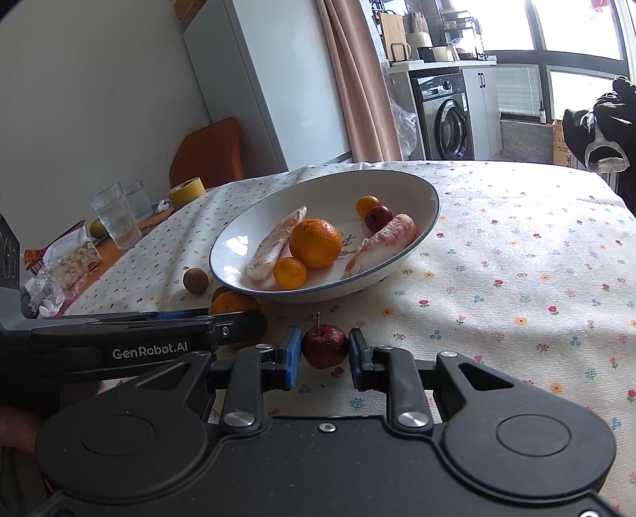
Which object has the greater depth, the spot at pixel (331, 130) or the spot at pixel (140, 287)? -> The spot at pixel (331, 130)
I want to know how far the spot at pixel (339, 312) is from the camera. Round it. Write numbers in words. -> Eight inches
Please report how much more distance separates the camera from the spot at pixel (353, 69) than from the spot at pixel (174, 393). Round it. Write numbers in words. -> Thirty-seven inches
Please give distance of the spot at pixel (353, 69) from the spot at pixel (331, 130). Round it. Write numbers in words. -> Eleven inches
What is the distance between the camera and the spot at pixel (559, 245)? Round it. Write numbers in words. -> Seven inches
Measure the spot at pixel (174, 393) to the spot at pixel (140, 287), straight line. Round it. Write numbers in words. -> Thirteen inches
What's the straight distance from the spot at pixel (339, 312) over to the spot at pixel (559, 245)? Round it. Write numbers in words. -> Seven inches
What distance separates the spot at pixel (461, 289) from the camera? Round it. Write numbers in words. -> Seven inches
